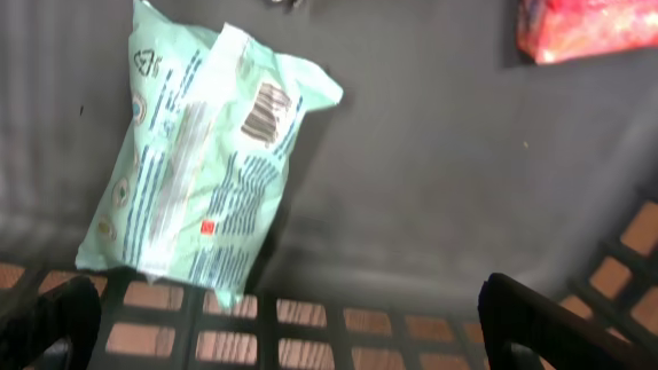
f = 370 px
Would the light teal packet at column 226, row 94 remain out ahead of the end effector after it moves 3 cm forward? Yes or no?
yes
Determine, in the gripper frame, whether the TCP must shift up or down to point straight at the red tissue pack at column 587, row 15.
In the gripper's frame, the vertical direction toward the red tissue pack at column 587, row 15 is up.
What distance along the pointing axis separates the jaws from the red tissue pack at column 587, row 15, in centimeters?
8.6 cm more.
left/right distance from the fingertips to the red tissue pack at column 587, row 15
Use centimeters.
It's 11.7 cm to the right.
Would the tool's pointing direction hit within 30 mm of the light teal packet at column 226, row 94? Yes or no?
no
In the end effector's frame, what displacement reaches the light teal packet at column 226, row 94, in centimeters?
It's 2.2 cm to the left, 3.7 cm up and 5.8 cm forward in the gripper's frame.
